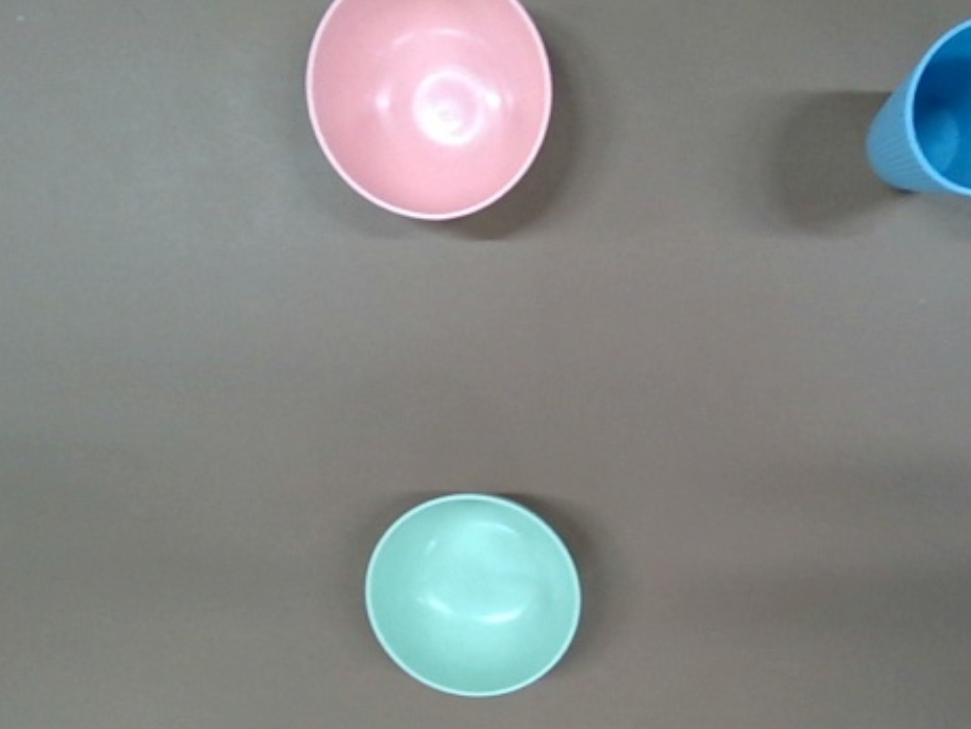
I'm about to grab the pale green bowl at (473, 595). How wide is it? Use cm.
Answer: 13.7
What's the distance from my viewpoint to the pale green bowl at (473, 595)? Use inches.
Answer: 22.1
